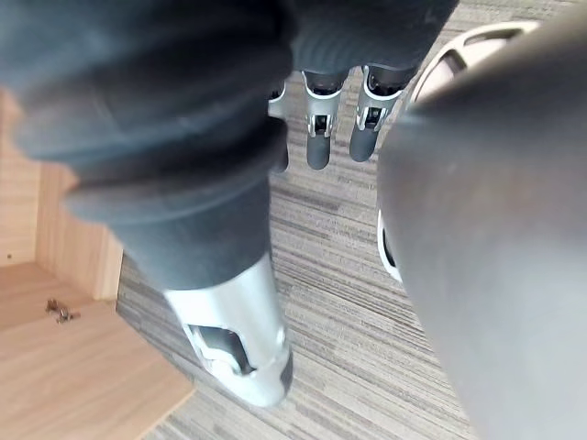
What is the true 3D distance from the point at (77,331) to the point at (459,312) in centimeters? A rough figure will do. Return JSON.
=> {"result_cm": 97}
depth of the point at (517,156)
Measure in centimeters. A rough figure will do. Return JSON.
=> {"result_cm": 7}
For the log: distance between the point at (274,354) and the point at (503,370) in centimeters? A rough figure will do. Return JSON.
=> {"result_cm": 6}
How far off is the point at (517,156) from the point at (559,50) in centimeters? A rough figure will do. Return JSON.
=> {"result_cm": 3}
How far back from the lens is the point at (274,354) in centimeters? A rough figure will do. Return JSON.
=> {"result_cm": 6}
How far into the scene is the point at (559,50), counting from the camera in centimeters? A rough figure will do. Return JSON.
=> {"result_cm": 6}
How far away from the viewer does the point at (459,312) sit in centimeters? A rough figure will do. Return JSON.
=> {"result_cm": 8}
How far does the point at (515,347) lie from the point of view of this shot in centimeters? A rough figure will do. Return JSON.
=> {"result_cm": 7}
